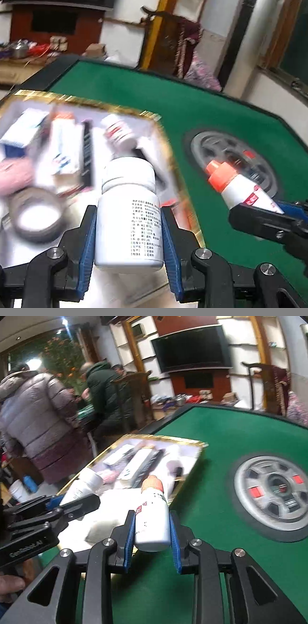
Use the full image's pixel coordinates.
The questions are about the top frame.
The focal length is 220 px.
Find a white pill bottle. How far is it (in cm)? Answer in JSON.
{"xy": [128, 213], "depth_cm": 9.8}
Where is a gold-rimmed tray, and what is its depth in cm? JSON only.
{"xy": [45, 96], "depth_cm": 30.8}
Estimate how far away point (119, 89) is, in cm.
51.6
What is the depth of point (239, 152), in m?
0.410
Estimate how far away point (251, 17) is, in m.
1.390
